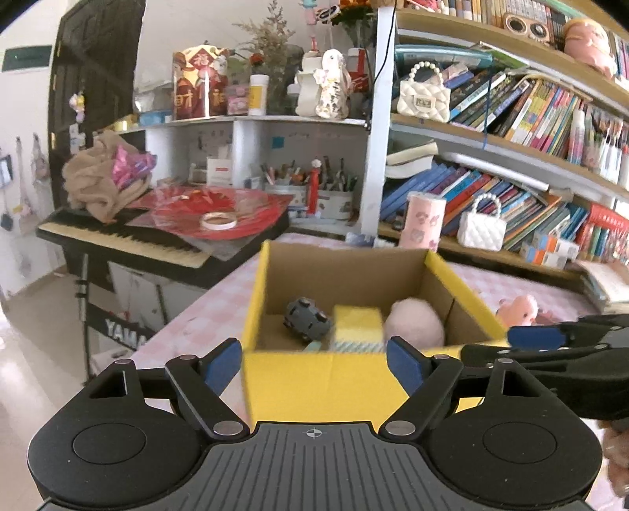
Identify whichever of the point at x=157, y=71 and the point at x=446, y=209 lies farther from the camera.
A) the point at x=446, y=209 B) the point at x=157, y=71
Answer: B
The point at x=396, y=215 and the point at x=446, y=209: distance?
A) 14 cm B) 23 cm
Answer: A
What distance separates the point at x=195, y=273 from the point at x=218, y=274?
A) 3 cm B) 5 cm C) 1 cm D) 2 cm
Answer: B
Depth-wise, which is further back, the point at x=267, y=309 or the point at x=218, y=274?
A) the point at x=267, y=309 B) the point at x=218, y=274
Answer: B
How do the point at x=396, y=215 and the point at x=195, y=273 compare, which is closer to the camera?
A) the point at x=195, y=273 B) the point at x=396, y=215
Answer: A
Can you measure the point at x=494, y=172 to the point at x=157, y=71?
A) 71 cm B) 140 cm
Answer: B
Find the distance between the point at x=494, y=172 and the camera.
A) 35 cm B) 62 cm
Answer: B
